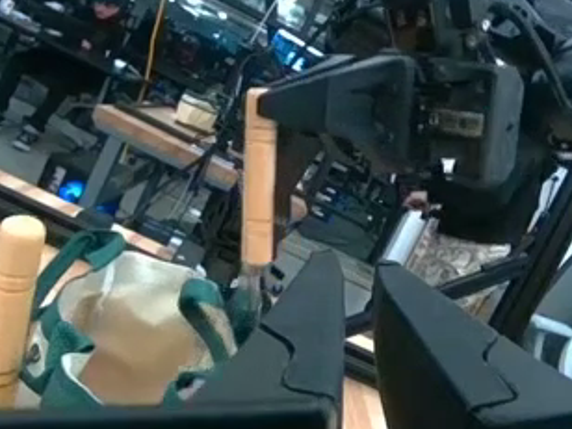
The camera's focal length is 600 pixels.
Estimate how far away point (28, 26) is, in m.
3.82
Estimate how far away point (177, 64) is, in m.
4.05
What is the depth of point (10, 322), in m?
0.29
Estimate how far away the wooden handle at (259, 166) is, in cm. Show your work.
Physical size: about 8.7 cm
Edges: (257, 266), (261, 88)
Apparent size = sqrt((261 - 257)^2 + (266 - 88)^2) = 178 px
Depth = focal length * physical size / apparent size = 600 * 8.7 / 178 = 29.3 cm
